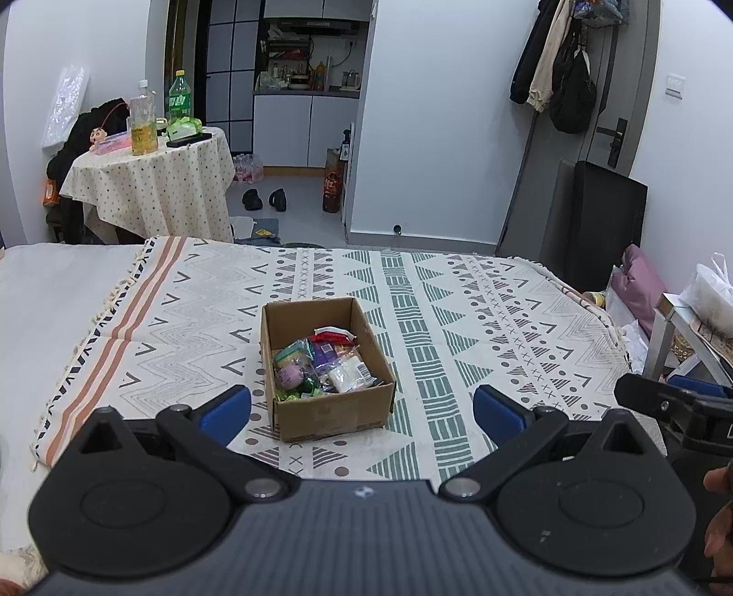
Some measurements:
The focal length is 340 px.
Input: Estimate the camera's range to the brown cardboard box at pixel <328, 415>. Give it in meters. No need to be exact. Answer in JSON.
Output: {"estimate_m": 0.42}
Input: I'm trying to figure out if the round table at pixel <151, 184> or the patterned cloth at pixel <458, 330> is closer to the camera. Which? Answer in JSON.
Output: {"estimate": "patterned cloth"}
Input: So how far away from us is the spot at pixel <410, 395> in this picture in meters? No need to be exact. Answer in JSON.
Output: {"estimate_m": 0.54}
Input: Could you check which is nearer to the camera, the black panel at pixel <605, 220> or the pink cushion at pixel <642, 284>? Answer in JSON.
Output: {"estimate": "pink cushion"}
Input: Is the spot at pixel <369, 403> more than 0.2 meters from where the picture was taken? Answer in JSON.
Output: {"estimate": true}
Input: What's the depth of the spot at pixel <331, 109> in this frame in meters? No need to be exact. Answer in JSON.
Output: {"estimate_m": 2.50}
Input: what depth is the spot at pixel <280, 153> at
Give it in meters. No need to be exact. Answer in JSON.
Output: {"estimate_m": 2.71}
Input: Identify the one closer to the camera: the spot at pixel <480, 352> or the spot at pixel <482, 190>. Answer in JSON.
Output: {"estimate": "spot at pixel <480, 352>"}
